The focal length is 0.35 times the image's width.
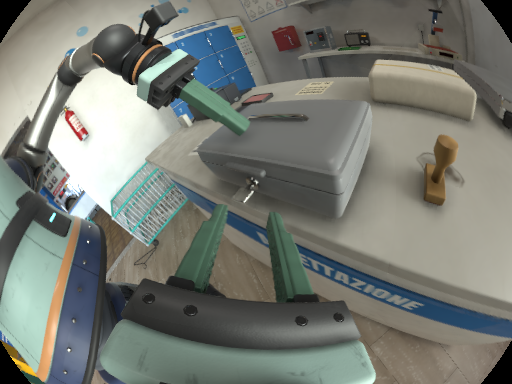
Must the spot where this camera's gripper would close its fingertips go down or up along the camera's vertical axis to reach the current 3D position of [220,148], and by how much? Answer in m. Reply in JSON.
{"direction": "up", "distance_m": 0.085}

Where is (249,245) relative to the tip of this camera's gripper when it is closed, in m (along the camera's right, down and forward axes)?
(-0.025, 0.245, 0.698)

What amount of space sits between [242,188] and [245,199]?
22 millimetres

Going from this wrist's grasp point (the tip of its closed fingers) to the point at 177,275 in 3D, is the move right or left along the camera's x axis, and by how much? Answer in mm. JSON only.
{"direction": "left", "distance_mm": 28}

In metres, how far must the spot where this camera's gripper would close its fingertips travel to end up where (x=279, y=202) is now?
0.09

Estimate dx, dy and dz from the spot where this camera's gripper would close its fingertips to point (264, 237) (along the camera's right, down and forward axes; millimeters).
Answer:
(32, 108, 334)

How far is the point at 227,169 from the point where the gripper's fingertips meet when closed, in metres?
0.12

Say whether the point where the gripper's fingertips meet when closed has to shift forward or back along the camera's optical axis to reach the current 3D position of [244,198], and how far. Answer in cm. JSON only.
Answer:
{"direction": "forward", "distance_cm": 5.9}

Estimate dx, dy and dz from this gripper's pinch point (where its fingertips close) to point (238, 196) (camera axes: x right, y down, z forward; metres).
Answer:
(-0.015, -0.017, 0.066)

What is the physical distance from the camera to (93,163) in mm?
1343

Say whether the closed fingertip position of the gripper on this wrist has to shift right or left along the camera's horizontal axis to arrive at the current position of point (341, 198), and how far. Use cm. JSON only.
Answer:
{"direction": "right", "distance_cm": 8.9}

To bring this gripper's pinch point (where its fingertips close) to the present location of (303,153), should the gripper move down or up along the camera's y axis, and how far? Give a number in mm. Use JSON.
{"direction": "up", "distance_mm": 60}

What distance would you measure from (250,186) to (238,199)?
0.03m

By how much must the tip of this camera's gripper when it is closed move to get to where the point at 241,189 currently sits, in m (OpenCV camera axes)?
(-0.012, -0.026, 0.074)

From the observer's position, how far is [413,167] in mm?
185

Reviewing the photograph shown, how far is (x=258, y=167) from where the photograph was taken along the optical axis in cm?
20.5

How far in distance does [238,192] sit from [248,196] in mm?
19

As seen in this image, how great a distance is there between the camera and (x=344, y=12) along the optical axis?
3.200 feet

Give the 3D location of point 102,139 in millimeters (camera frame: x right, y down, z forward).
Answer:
(-1654, -566, 1358)

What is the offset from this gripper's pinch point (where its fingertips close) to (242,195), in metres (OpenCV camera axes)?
(-0.010, -0.018, 0.065)
